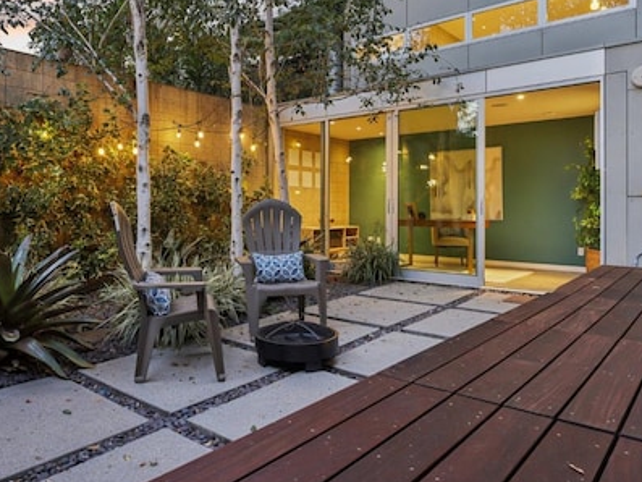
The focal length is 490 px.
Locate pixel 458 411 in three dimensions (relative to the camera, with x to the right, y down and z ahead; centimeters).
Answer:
(33, 42, 132)

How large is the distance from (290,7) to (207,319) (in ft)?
12.8

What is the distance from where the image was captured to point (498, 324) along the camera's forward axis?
2.23 metres

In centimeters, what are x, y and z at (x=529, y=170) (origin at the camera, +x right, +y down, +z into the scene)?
(331, -116, 847)

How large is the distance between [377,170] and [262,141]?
6.28 feet

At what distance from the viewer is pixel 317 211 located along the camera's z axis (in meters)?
8.04

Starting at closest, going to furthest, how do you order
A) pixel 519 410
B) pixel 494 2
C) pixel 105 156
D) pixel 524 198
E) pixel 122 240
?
pixel 519 410
pixel 122 240
pixel 105 156
pixel 494 2
pixel 524 198

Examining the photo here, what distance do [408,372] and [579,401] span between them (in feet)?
1.44

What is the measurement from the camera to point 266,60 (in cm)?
560

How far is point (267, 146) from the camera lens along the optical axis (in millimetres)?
7919

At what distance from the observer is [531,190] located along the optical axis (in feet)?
27.8

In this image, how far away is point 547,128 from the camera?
27.0ft

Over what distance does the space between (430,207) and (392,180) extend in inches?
25.7

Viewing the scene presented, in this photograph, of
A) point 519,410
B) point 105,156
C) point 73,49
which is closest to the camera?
point 519,410

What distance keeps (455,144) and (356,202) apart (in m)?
2.24

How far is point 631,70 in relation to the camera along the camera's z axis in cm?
534

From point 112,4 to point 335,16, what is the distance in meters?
2.37

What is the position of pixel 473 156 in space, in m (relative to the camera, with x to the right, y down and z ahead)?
(1.85, -1.07, 6.41)

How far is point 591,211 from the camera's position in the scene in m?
6.80

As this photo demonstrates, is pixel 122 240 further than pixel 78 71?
No

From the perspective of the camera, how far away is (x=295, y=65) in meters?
6.63

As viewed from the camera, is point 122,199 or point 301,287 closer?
point 301,287

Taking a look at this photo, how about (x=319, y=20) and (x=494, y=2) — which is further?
(x=494, y=2)
